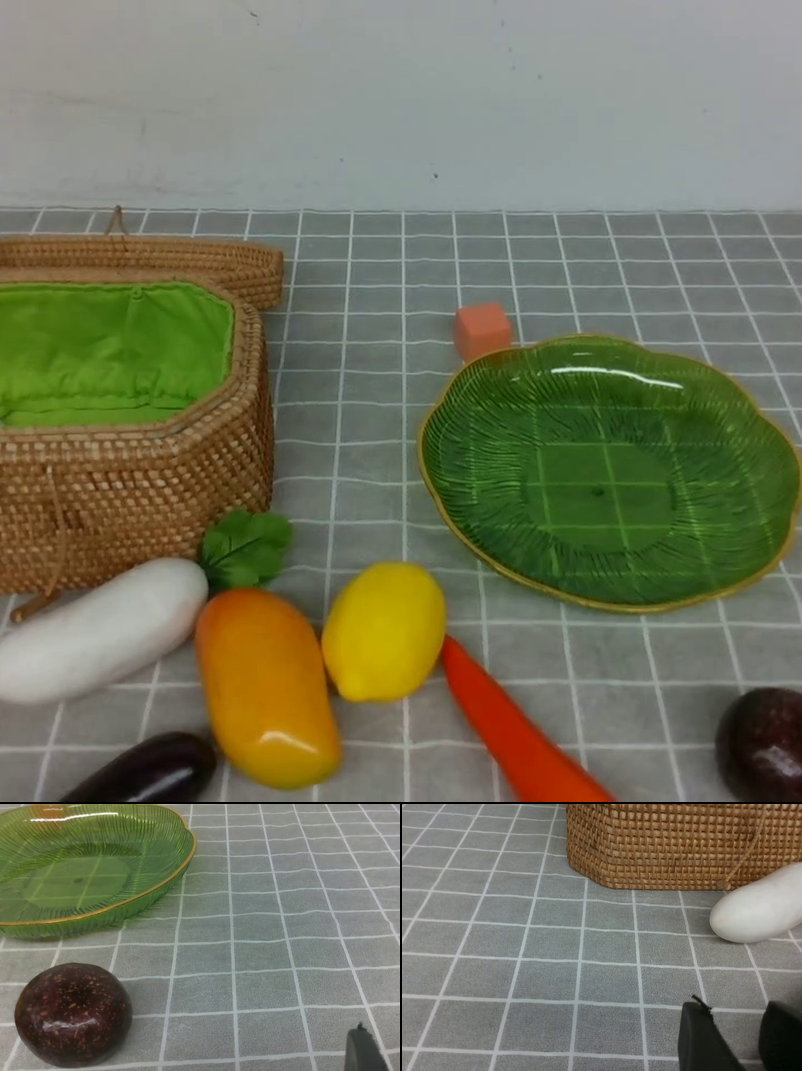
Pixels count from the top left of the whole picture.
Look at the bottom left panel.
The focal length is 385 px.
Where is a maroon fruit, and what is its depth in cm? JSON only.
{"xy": [72, 1014], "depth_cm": 22.4}
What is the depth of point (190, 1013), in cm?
28.5
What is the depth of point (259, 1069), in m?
0.252
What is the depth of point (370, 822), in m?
0.525
